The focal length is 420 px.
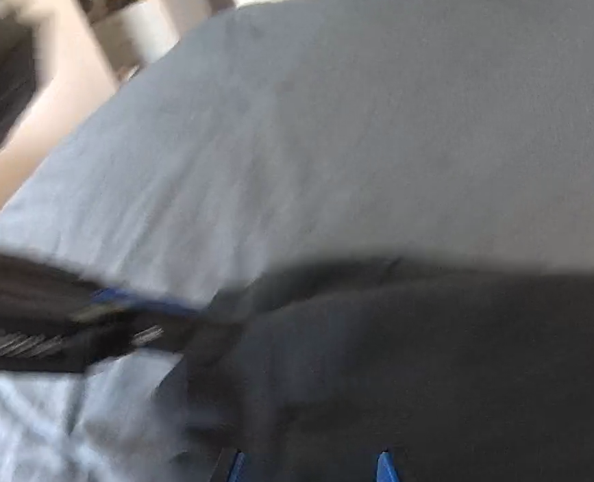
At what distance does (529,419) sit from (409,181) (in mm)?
223

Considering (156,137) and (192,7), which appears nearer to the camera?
(156,137)

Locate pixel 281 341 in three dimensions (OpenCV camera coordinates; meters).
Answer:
(-0.008, 0.051, 0.211)

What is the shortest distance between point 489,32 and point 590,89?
0.248 m

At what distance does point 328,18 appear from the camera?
836 mm

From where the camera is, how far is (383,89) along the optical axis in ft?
1.595

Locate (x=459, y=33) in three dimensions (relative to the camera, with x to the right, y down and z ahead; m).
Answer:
(0.261, -0.367, 0.619)

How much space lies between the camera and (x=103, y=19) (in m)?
3.025

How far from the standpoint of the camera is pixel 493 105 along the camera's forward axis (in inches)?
16.26

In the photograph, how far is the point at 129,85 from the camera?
2.782 ft

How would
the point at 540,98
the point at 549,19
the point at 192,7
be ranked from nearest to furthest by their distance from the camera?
1. the point at 540,98
2. the point at 549,19
3. the point at 192,7

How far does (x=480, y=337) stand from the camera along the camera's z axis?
183 mm

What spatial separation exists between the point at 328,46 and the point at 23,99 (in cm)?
63.3

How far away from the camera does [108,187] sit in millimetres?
487

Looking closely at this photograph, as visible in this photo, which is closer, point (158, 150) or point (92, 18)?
point (158, 150)

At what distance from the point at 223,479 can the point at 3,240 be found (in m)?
0.579

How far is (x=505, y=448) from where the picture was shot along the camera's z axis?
0.147 m

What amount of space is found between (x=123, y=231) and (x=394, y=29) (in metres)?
0.573

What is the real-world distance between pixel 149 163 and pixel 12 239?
22.0 centimetres

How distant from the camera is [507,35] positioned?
1.935ft

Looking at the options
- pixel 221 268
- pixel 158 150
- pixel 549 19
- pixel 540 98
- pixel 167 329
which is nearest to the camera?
pixel 167 329

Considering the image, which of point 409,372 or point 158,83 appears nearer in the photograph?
point 409,372

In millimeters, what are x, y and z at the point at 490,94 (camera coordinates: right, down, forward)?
(215, -181, 433)
